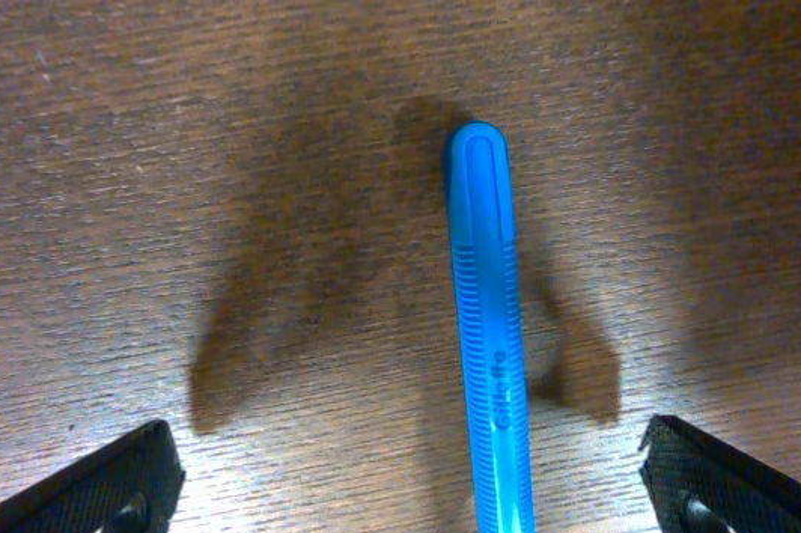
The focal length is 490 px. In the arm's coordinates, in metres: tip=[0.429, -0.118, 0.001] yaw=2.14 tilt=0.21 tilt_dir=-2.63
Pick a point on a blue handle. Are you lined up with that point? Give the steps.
Blue handle: pixel (485, 331)
Where the gripper would land: (412, 418)
Offset right in the picture ~ 0.012 m
Offset up in the picture ~ 0.026 m
Picture right, in the arm's axes = (cos(yaw), sin(yaw)) = (cos(2.14), sin(2.14)) = (-0.539, 0.842)
Picture up, in the arm's axes = (-sin(yaw), cos(yaw)) = (-0.842, -0.539)
Move = offset right * picture right + offset up * picture up = 0.012 * (-0.539, 0.842) + 0.026 * (-0.842, -0.539) = (-0.028, -0.004) m
Goal = tip + move = (0.429, -0.118) + (-0.028, -0.004) = (0.401, -0.122) m
Length of the move = sqrt((-0.028)**2 + (-0.004)**2) = 0.028 m
Lined up (within 0.02 m)? 0.028 >= 0.02, so no
